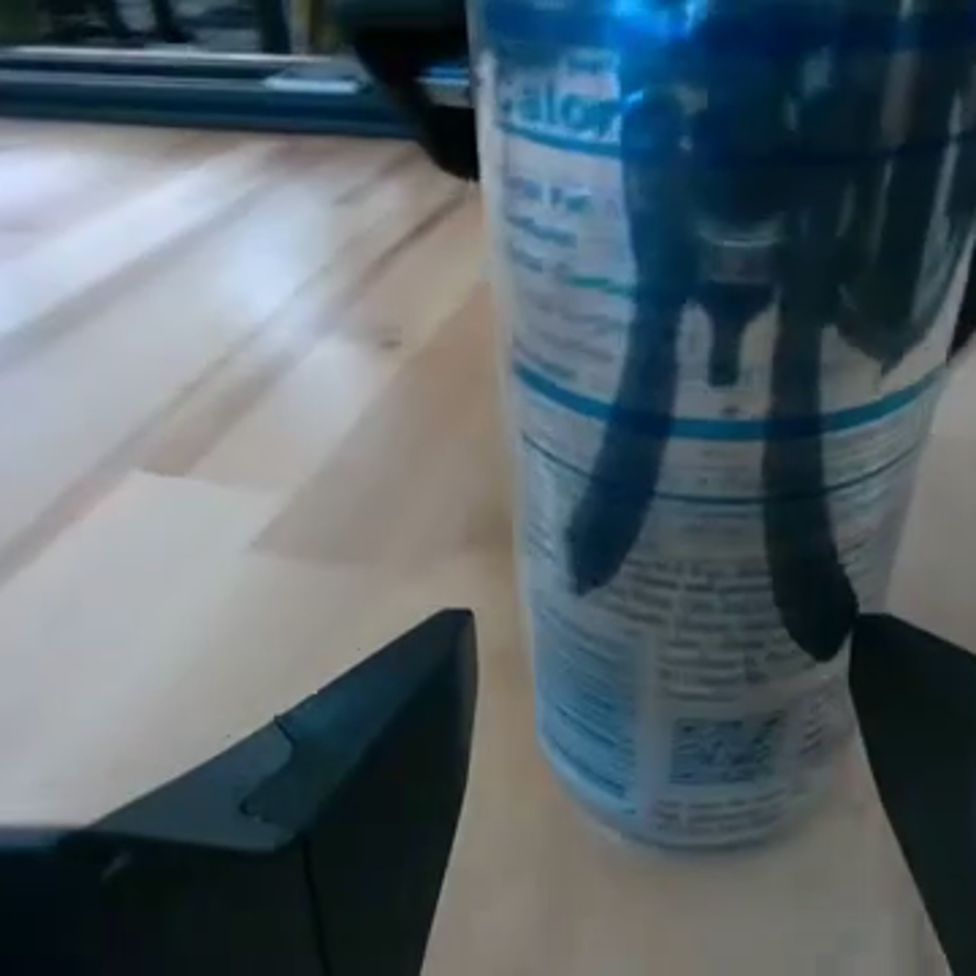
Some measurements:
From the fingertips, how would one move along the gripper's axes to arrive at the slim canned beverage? Right 0.2 cm / up 5.8 cm / back 2.0 cm.
